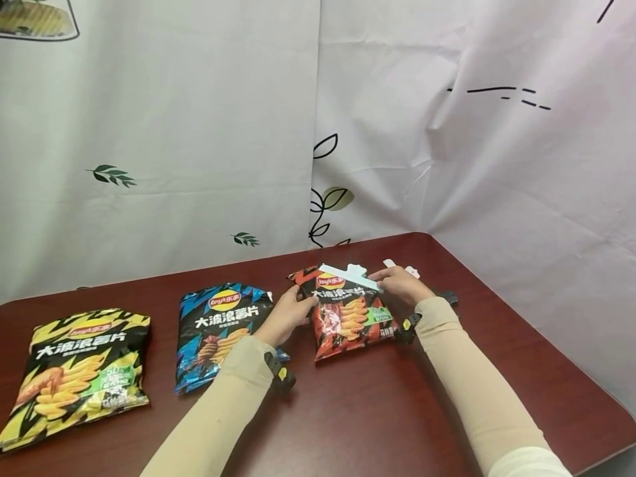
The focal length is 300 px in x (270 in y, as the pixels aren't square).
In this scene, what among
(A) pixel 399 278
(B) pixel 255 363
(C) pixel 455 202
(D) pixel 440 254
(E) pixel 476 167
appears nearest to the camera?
(B) pixel 255 363

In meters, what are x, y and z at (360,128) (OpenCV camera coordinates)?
(0.088, -0.250, 0.620)

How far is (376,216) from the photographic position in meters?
0.790

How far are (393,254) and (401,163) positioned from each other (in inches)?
10.63

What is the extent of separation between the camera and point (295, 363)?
1.744ft

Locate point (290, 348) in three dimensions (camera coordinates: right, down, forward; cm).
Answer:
(-5.0, 22.2, 55.6)

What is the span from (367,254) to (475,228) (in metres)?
0.275

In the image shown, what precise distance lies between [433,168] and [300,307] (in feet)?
1.569

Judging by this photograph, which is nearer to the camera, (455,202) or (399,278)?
(399,278)

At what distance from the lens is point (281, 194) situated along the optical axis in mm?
661

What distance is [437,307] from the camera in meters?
0.450

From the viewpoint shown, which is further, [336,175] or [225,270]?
[225,270]

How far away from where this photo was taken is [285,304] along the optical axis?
1.610 ft

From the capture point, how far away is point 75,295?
1232 millimetres

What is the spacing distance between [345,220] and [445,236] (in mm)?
275

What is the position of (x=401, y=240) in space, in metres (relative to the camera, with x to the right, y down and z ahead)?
(0.241, 0.007, 0.868)

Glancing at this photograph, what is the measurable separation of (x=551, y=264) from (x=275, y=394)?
513mm

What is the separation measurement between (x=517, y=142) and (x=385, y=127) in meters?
0.245

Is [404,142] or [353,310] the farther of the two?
[404,142]

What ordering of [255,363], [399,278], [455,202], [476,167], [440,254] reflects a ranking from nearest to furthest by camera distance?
[255,363], [399,278], [476,167], [455,202], [440,254]

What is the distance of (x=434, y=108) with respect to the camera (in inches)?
23.74

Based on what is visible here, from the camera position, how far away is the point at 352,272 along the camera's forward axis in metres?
0.647

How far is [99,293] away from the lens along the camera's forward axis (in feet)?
4.312
